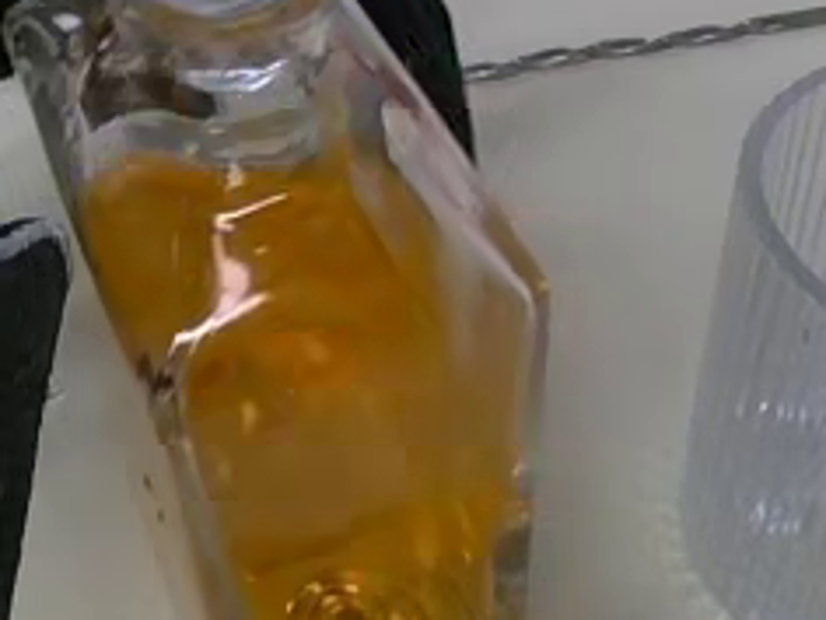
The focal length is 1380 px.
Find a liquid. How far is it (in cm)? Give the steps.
Position in the image: (330, 355)
Edge pixels: (178, 466), (531, 339)
Size in pixels = √((531 − 178)² + (466 − 339)²) = 375 px
True size ≈ 5.0 cm
Distance from the camera = focal length × true size / size in pixels = 1380 × 5.0 / 375 = 18.4 cm
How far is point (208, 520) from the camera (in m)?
0.181
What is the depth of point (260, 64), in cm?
16.6
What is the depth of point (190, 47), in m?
0.163
